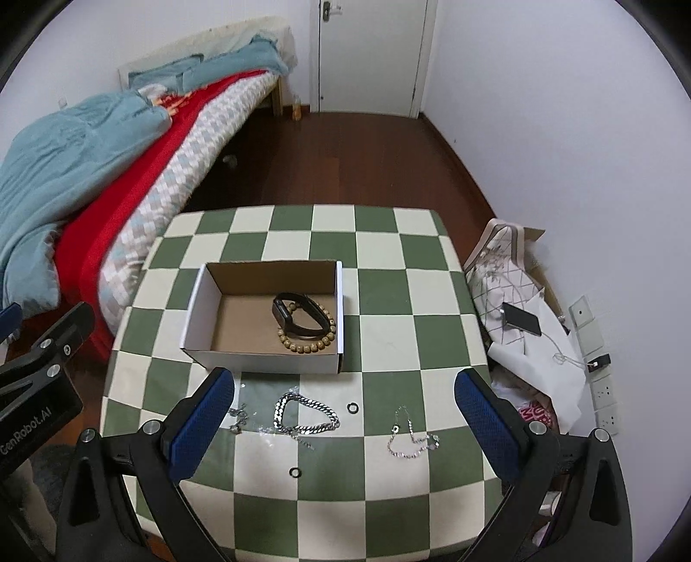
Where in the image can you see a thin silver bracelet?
[410,439]

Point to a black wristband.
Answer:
(298, 318)

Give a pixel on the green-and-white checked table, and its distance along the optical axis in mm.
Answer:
(380, 281), 396 mm

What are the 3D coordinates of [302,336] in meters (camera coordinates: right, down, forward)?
(-0.054, 0.056, 0.339)

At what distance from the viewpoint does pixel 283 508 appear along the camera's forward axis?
0.730 feet

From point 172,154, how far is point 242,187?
668 mm

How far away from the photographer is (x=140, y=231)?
43.9 centimetres

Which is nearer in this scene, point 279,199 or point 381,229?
point 381,229

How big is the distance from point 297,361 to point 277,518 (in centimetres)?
19.3

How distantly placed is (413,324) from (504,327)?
1.518 feet

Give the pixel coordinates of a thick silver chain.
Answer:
[305,415]

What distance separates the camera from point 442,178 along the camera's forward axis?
4.522ft

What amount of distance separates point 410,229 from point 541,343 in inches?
20.89

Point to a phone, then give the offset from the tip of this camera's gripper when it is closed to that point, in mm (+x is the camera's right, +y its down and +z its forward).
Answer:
(521, 322), offset (504, 46, 506)

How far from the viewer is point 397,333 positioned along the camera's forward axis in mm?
351

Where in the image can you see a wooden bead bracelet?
(311,347)

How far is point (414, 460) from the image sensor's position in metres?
0.260

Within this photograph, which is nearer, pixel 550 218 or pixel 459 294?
pixel 459 294

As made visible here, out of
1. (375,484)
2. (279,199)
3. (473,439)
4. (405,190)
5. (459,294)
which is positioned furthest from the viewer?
(405,190)

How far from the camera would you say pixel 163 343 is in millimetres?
322

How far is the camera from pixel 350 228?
17.92 inches

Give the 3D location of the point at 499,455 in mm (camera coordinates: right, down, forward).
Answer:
(51, 53, 64)

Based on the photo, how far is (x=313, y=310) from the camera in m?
0.342
